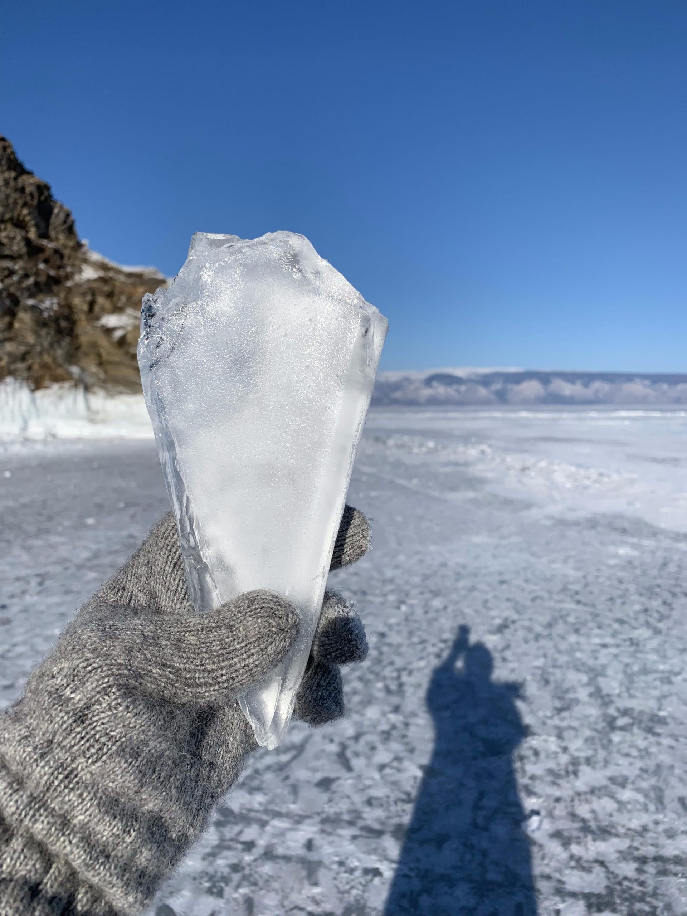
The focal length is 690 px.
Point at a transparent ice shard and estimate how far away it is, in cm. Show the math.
Pixel: (259, 426)
Edge pixels: (252, 239), (267, 745)
Apparent size = √((267 - 252)² + (745 - 239)²) = 506 px
Real size ≈ 19.2 cm
Depth = focal length × real size / apparent size = 690 × 19.2 / 506 = 26.2 cm
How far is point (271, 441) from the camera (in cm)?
26.0
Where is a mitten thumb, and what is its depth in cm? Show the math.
Pixel: (194, 648)
Edge pixels: (82, 661), (295, 637)
Apparent size = √((295 - 82)² + (661 - 637)²) = 214 px
Real size ≈ 7.0 cm
Depth = focal length × real size / apparent size = 690 × 7.0 / 214 = 22.6 cm
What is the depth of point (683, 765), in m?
0.350
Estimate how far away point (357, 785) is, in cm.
33.5
